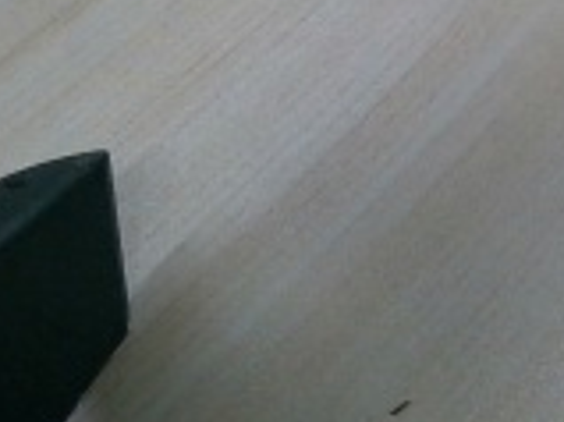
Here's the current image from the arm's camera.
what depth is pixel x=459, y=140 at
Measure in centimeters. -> 10.7 centimeters
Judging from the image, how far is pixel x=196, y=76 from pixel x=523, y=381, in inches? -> 2.5 inches
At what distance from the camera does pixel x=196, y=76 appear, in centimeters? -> 11.8 centimeters
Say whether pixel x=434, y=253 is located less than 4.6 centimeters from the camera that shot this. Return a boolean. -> false
